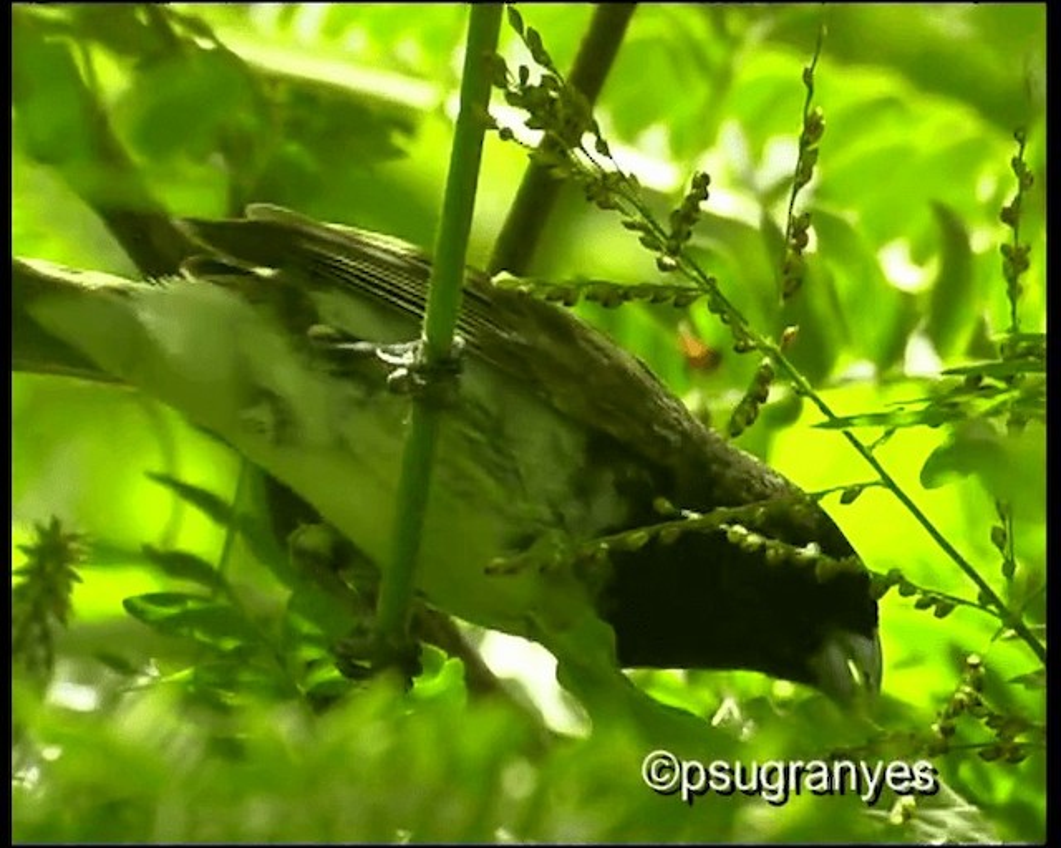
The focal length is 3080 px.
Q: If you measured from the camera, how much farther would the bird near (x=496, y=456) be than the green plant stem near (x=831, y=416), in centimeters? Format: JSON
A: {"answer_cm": 6.5}
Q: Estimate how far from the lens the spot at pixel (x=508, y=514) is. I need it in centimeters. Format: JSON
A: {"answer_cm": 35.7}
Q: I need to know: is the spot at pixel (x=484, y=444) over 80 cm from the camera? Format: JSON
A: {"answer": false}
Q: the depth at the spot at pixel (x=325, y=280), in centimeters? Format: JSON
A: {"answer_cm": 35.2}
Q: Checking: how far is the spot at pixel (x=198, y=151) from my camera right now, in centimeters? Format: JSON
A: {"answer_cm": 34.5}
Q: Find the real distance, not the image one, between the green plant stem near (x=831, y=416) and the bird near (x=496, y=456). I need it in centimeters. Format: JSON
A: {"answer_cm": 7.3}
